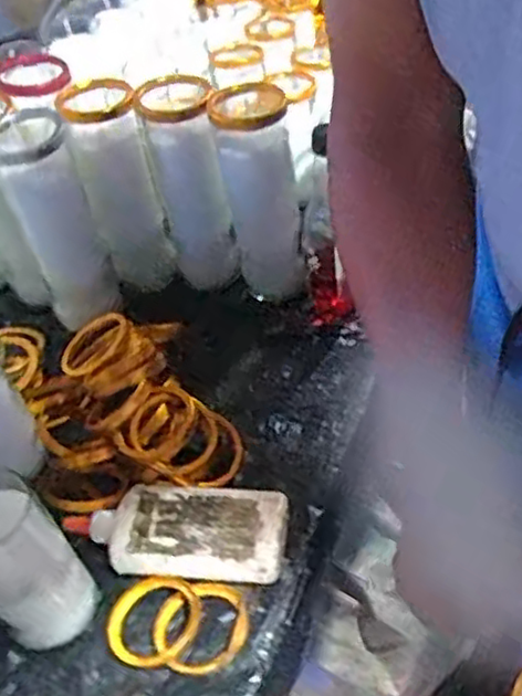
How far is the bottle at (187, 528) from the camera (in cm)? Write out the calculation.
Opposite edges: (87, 528), (286, 538)
True span ≈ 15.8 cm
Span in the image = √((286 − 87)² + (538 − 528)²) = 199 px
Focal length ≈ 730 px
Depth = focal length × true span ÷ span in the image = 730 × 15.8 ÷ 199 = 58.0 cm
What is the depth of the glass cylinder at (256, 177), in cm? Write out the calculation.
Opposite edges: (240, 85), (287, 299)
True span ≈ 21.8 cm
Span in the image = √((287 − 240)² + (299 − 85)²) = 219 px
Depth = focal length × true span ÷ span in the image = 730 × 21.8 ÷ 219 = 72.7 cm
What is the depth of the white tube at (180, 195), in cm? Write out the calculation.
Opposite edges: (165, 76), (222, 287)
True span ≈ 22.5 cm
Span in the image = √((222 − 165)² + (287 − 76)²) = 219 px
Depth = focal length × true span ÷ span in the image = 730 × 22.5 ÷ 219 = 75.0 cm
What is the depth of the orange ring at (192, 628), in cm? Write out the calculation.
Opposite edges: (155, 629), (250, 629)
True span ≈ 7.0 cm
Span in the image = 250 − 155 = 95 px
Depth = focal length × true span ÷ span in the image = 730 × 7.0 ÷ 95 = 53.8 cm
